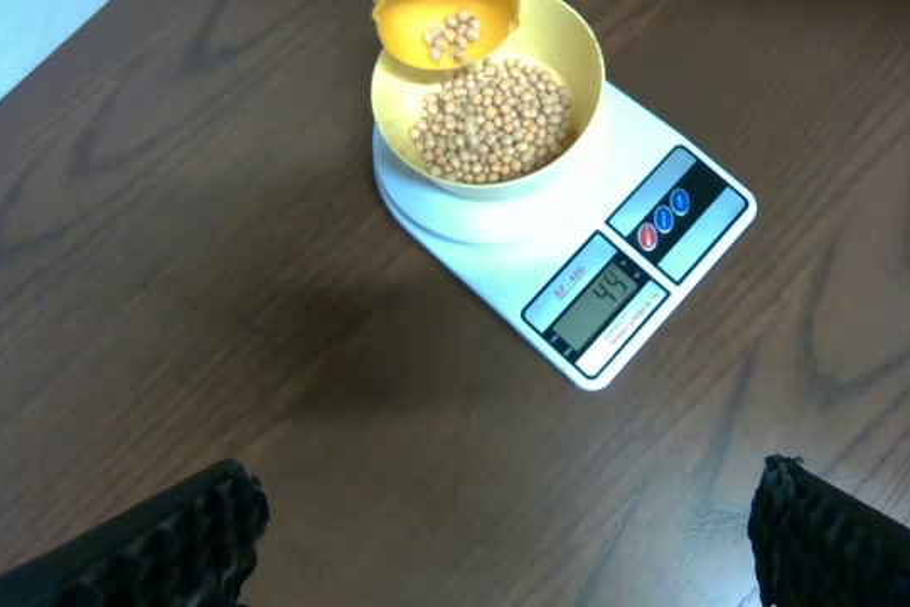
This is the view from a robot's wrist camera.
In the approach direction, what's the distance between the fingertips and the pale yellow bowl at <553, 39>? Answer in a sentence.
The axial distance from the jaws to the pale yellow bowl at <553, 39> is 266 millimeters.
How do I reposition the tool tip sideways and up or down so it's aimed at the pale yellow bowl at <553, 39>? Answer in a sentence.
The in-plane displacement between the gripper axis and the pale yellow bowl at <553, 39> amounts to 24 millimeters right and 71 millimeters up.
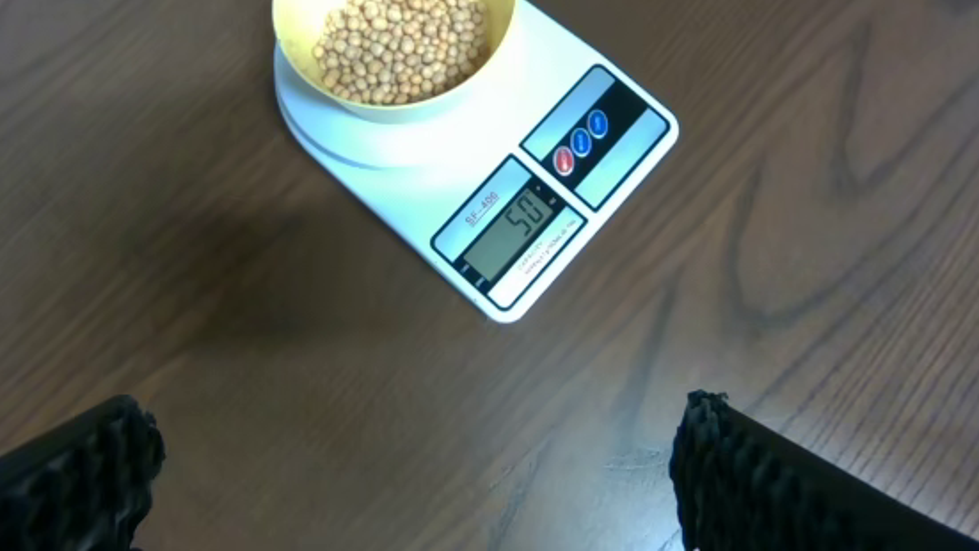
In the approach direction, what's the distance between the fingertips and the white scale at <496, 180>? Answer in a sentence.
The axial distance from the jaws to the white scale is 223 millimeters.
